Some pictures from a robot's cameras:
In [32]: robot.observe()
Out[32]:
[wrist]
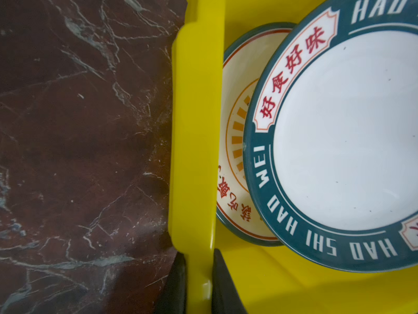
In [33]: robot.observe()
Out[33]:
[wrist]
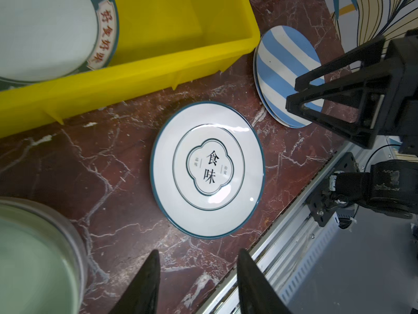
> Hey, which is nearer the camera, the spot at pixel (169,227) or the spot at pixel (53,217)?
the spot at pixel (53,217)
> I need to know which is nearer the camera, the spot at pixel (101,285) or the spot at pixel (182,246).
the spot at pixel (101,285)
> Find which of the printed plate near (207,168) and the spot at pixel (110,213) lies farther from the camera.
the printed plate near (207,168)
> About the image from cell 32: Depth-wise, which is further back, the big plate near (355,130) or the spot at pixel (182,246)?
the big plate near (355,130)
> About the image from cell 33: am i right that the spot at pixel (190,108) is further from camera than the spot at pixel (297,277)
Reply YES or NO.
NO
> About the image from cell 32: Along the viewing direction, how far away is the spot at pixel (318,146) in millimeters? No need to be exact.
149 mm
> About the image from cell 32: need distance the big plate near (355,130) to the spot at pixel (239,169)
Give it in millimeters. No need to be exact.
96 mm
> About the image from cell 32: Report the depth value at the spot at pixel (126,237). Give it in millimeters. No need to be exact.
159 mm
